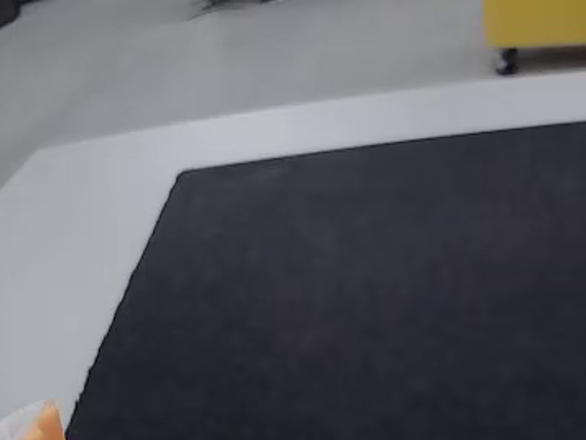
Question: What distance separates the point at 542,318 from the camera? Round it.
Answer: Approx. 54 centimeters

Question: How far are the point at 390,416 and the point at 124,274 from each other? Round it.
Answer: Approx. 31 centimeters

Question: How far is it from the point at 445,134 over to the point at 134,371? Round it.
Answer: Approx. 45 centimeters

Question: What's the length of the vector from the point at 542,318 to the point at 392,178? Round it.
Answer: Approx. 29 centimeters

